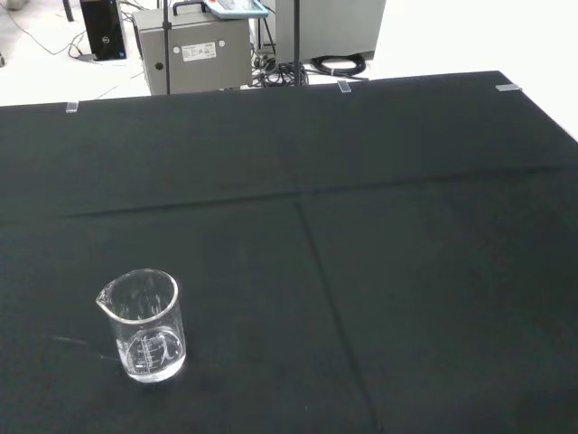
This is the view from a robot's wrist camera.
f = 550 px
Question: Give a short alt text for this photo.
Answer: Glass beaker on black cloth

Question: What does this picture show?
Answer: A clear glass beaker stands on a table covered with black cloth, with grey equipment and cables on the floor behind it.

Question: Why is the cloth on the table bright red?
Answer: It isn't red; it's black.

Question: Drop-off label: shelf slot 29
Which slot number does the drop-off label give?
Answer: The label gives shelf slot 29.

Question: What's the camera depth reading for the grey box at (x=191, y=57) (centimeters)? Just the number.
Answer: 207.8

